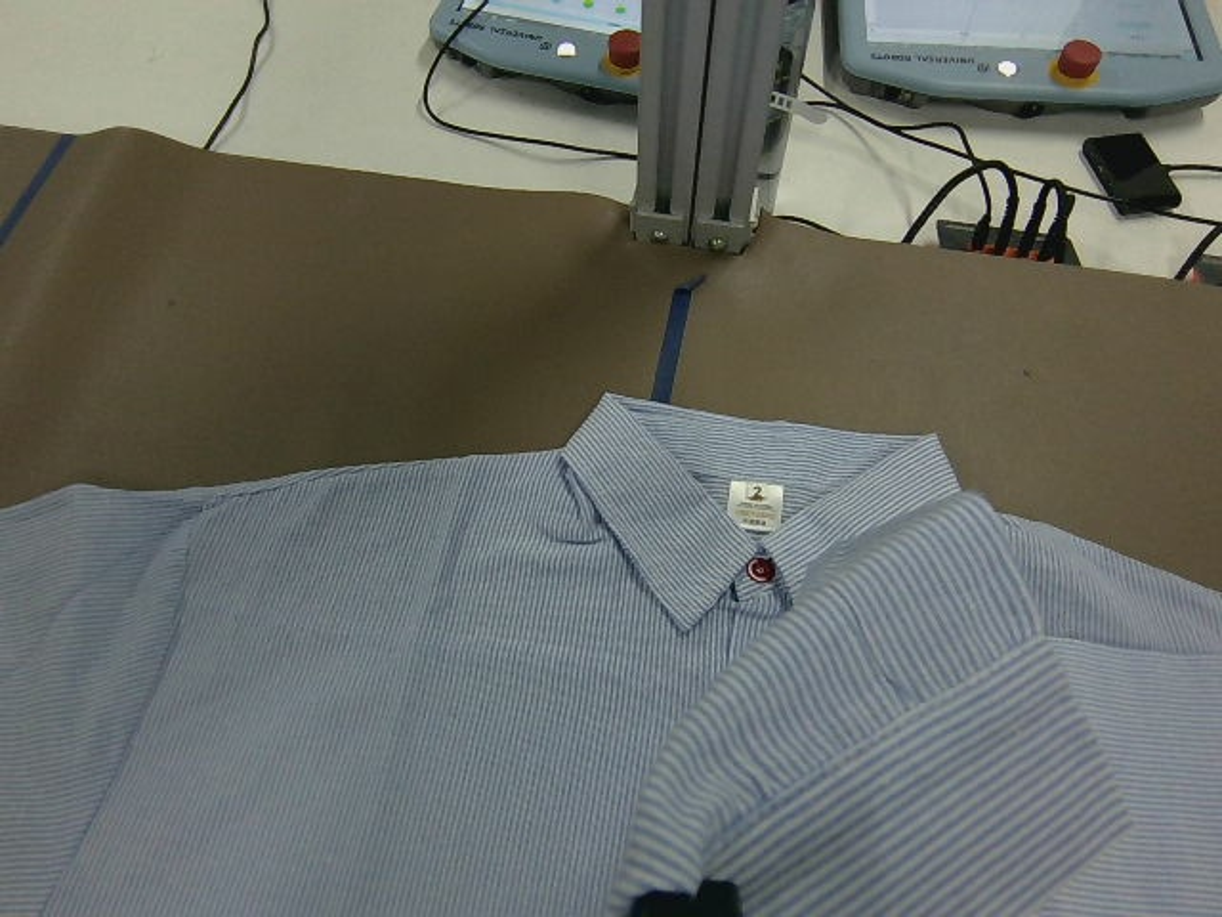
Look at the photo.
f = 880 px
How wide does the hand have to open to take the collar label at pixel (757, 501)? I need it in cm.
About 2.6 centimetres
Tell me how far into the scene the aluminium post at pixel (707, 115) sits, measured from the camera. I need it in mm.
About 421 millimetres
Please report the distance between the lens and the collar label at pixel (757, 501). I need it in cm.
About 42.5 centimetres
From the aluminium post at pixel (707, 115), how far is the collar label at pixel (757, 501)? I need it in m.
About 0.186 metres
